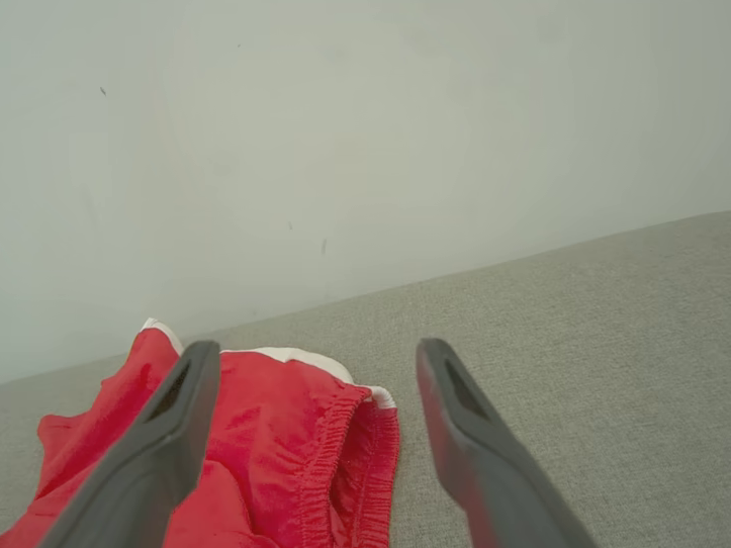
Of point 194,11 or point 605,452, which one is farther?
point 194,11

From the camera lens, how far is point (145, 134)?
55.4 cm

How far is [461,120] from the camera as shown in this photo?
558mm

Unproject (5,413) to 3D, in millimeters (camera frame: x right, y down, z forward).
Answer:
(-331, 128, 423)

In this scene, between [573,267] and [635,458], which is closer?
[635,458]

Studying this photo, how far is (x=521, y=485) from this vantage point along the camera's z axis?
71 mm

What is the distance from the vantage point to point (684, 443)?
239mm

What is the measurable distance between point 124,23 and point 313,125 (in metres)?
0.220

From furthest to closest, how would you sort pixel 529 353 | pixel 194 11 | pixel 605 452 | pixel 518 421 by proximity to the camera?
pixel 194 11
pixel 529 353
pixel 518 421
pixel 605 452

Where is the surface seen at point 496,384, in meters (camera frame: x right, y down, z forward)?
(0.078, 0.067, 0.300)

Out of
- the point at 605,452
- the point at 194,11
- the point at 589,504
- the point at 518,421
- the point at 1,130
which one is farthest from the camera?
the point at 1,130

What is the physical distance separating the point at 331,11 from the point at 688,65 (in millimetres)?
376

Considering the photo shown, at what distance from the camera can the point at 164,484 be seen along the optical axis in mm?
76

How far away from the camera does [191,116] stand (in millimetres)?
547

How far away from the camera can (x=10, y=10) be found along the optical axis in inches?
19.52

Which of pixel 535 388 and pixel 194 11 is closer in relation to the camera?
pixel 535 388

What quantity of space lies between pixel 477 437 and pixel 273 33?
527mm

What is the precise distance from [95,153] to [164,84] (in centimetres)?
11.9

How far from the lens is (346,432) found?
24.5 centimetres

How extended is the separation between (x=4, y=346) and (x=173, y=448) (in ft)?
2.543

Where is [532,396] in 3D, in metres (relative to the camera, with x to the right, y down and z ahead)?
(0.095, 0.070, 0.286)

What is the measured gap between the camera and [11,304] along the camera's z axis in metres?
0.645

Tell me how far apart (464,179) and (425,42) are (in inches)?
6.00
